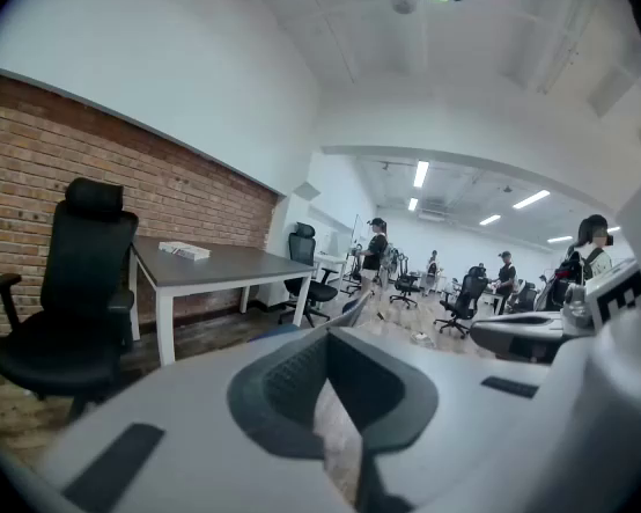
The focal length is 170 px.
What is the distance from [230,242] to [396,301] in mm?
3576

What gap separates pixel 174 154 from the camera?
865 millimetres

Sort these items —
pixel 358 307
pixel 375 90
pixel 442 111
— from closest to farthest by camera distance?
pixel 358 307 → pixel 442 111 → pixel 375 90

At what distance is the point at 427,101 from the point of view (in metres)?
1.292

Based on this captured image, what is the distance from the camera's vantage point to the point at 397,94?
142.1cm

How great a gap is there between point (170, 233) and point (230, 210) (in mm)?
566

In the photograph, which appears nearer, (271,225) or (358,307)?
(358,307)

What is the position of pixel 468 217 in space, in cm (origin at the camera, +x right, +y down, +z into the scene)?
(487.6, -123.3, 458.4)

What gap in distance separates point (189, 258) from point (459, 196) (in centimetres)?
600.6

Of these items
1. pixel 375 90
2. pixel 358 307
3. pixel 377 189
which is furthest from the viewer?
pixel 377 189

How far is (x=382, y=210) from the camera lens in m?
5.754

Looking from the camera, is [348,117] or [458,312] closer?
[348,117]

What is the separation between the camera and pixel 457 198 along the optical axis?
4.240 meters

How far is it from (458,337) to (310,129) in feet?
12.072

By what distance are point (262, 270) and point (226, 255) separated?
1.060ft

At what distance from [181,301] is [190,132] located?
1278 millimetres

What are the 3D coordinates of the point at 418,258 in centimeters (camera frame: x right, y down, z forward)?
(321.2, 10.8, 524.8)

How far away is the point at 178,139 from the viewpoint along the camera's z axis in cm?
77.3

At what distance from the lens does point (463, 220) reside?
466.4 centimetres

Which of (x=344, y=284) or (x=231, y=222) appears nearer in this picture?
(x=231, y=222)

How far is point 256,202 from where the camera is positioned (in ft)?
5.542

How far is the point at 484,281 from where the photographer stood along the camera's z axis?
2.031m

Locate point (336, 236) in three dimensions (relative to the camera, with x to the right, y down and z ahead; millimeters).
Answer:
(332, -417, 3641)
